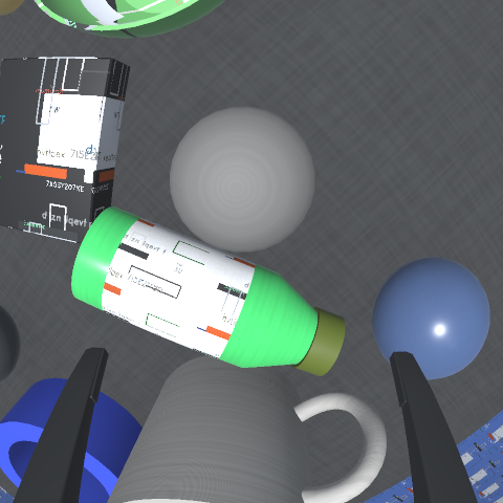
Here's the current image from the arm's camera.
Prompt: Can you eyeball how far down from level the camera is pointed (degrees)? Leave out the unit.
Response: 73

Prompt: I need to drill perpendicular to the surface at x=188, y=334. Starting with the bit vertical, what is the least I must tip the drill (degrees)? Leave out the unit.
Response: 20

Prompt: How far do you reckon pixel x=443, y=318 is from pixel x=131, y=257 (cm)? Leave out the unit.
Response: 12.4

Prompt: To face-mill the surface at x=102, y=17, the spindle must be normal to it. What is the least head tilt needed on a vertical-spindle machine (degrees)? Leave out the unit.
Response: 58

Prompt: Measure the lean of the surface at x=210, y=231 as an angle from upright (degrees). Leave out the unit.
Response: 48

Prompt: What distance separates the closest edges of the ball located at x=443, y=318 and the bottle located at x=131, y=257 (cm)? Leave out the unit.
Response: 1.3

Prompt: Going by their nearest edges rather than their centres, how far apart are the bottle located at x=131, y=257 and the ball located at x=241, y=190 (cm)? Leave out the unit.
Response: 0.5

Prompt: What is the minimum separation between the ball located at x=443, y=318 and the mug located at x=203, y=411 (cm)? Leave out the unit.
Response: 2.0

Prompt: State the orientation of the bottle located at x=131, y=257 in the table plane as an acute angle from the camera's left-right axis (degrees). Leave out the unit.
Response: 22

